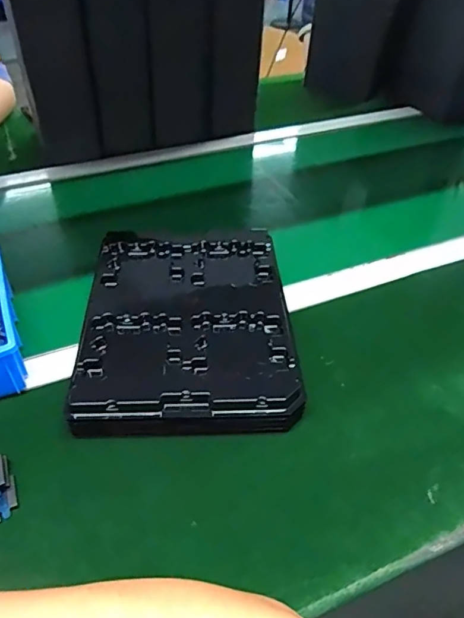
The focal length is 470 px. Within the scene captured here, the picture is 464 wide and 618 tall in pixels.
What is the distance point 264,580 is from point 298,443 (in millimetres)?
126

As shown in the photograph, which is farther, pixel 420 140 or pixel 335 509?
pixel 420 140

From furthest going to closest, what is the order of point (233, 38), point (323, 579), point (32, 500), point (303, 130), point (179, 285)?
point (303, 130) → point (233, 38) → point (179, 285) → point (32, 500) → point (323, 579)

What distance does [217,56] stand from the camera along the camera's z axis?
92.2cm

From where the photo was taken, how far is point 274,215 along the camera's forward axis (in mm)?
789

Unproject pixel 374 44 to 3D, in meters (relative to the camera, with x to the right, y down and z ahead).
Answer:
(0.306, -0.557, 1.137)

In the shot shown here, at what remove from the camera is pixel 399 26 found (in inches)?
43.12

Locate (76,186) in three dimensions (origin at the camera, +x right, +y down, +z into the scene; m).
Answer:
(-0.269, -0.200, 0.836)

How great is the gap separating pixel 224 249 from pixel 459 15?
77.6 cm

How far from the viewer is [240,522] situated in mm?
358

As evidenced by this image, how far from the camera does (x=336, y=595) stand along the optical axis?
0.31m

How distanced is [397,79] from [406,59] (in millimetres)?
39

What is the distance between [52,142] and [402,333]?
0.71 m

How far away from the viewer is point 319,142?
3.623ft

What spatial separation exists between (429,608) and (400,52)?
123.9 centimetres

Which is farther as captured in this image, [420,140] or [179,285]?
[420,140]

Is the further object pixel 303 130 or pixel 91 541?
pixel 303 130

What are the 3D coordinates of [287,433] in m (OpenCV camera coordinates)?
(0.052, 0.118, 0.424)

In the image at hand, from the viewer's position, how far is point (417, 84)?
112.4 centimetres

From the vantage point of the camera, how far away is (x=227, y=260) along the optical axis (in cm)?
60.4

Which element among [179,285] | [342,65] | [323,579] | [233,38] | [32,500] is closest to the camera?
[323,579]

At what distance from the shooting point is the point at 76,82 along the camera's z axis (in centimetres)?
84.8

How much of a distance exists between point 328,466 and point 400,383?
0.14 m
